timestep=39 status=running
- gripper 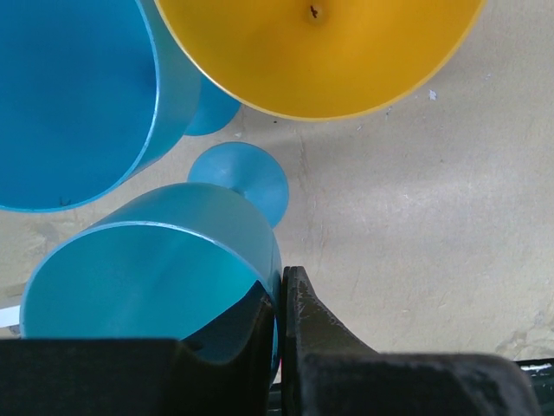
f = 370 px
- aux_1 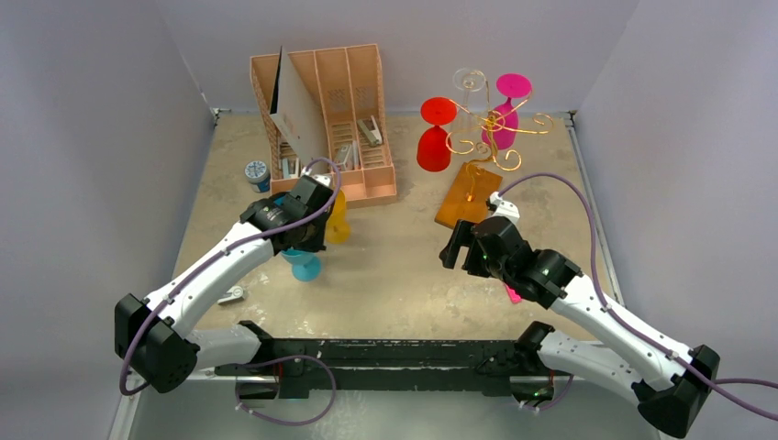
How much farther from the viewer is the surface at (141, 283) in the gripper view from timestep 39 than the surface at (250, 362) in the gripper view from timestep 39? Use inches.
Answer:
4.3
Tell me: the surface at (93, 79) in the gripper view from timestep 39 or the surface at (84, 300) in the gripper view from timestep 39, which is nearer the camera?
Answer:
surface at (84, 300) in the gripper view from timestep 39
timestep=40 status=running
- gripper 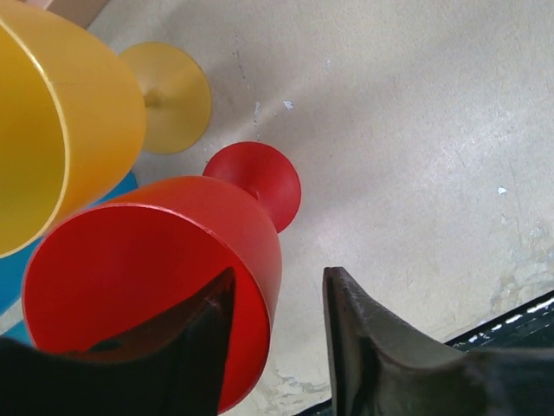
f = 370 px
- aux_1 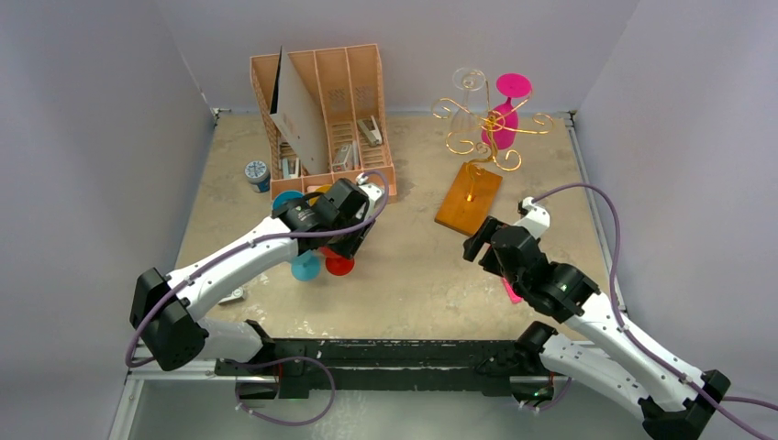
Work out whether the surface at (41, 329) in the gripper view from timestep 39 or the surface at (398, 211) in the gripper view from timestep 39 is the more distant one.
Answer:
surface at (398, 211) in the gripper view from timestep 39
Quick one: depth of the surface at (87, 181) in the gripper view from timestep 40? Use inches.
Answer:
4.9
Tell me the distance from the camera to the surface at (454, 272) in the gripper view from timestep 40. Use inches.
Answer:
11.0
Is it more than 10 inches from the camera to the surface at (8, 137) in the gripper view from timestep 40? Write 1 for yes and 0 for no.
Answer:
0
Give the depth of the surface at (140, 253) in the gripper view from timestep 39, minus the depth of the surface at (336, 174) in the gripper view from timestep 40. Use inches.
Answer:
-3.9
